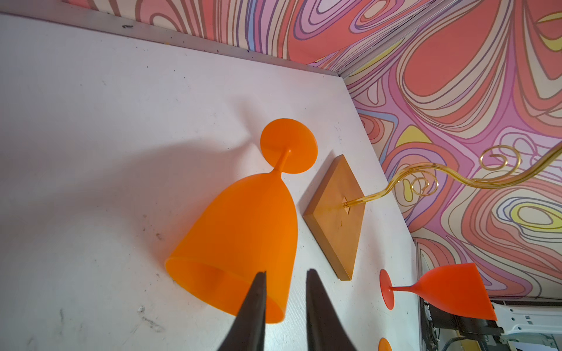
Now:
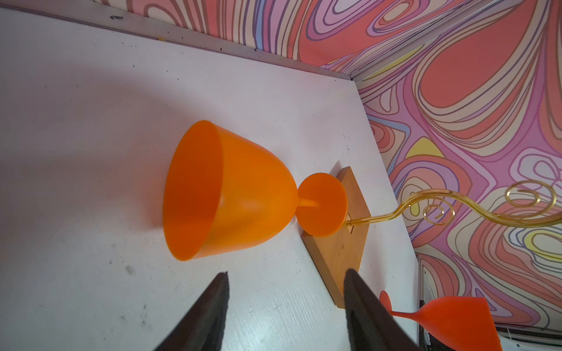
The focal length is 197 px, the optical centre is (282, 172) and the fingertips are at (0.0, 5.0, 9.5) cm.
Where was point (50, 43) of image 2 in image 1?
[78, 49]
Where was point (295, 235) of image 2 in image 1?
[296, 214]
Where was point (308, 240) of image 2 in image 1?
[308, 218]
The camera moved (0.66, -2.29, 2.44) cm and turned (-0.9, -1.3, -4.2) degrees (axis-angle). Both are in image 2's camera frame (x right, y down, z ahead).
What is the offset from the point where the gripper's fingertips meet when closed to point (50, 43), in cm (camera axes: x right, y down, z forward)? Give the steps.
Match in image 1: (78, 49)
Lens distortion: small
Corrected for the turn = (78, 49) rotated by (0.9, 1.3, 4.2) degrees = (94, 33)
Parallax in x = 94 - 50 = 44 px
Pixels from centre = 94 - 282 = -188 px
Depth = (focal length * move right - pixels from centre * move ahead) / parallax = (197 * 0.66 - (-188) * 2.44) / 44 = (130.02 - (-458.72)) / 44 = 588.74 / 44 = 13.4 cm
Right of the camera ≈ -15.8 cm
Down from the camera ≈ -8.3 cm
Offset = (right, down, depth) - fingertips = (-15.8, -8.3, 13.4) - (0.0, 5.0, 9.5) = (-15.8, -13.3, 3.9) cm
Between the fingers? no
